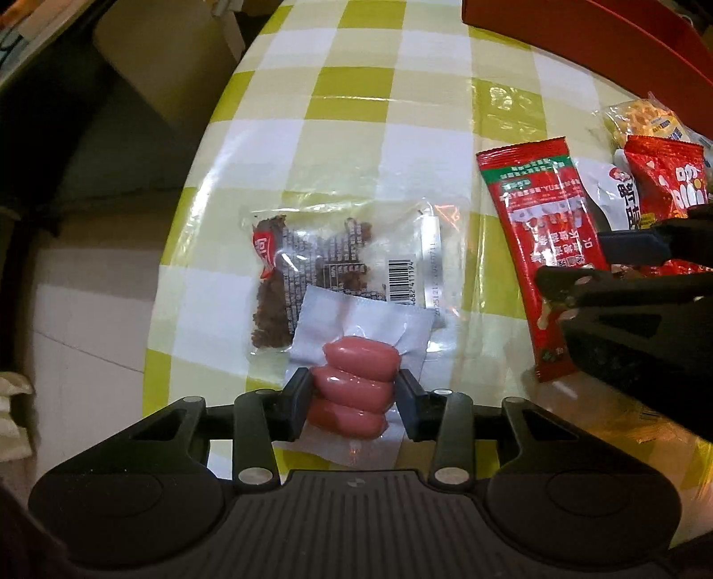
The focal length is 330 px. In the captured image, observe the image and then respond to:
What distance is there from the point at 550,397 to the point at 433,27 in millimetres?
289

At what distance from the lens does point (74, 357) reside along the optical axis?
487 mm

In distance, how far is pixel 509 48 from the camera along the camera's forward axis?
0.630 feet

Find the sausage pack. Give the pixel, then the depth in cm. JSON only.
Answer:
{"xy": [354, 385], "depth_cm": 14.0}

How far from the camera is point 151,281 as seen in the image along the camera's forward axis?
0.480m

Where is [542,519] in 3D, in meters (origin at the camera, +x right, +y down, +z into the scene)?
(0.033, 0.038, 0.042)

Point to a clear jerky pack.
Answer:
[312, 267]

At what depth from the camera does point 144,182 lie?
0.325m

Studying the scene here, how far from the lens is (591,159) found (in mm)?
170

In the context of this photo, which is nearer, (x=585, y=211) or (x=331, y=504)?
(x=331, y=504)

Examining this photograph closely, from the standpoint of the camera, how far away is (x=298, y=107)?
0.202m

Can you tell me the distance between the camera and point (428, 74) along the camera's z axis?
195 millimetres

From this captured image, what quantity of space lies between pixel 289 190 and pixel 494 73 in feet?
0.579

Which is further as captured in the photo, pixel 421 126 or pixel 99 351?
pixel 99 351

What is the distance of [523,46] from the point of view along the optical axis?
7.53 inches

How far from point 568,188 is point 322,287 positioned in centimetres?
15.4

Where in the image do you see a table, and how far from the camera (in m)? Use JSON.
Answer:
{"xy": [356, 133], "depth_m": 0.193}

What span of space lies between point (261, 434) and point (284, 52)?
278 millimetres

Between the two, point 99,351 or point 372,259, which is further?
point 99,351

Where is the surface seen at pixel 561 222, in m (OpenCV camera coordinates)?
(0.116, -0.045, 0.159)
